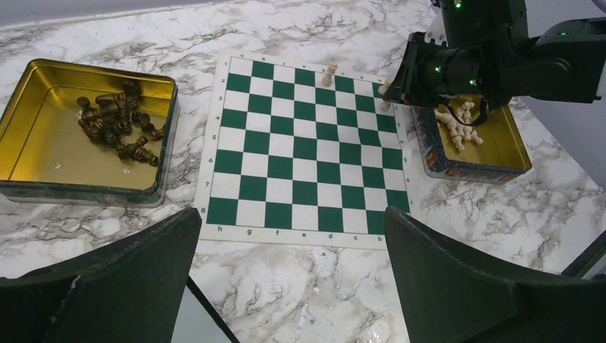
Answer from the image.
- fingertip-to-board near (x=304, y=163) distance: 12.7 inches
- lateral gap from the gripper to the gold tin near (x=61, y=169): 11.5 inches left
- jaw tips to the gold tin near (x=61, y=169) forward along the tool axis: 6.6 inches
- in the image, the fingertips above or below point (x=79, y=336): above
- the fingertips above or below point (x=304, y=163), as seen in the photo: below
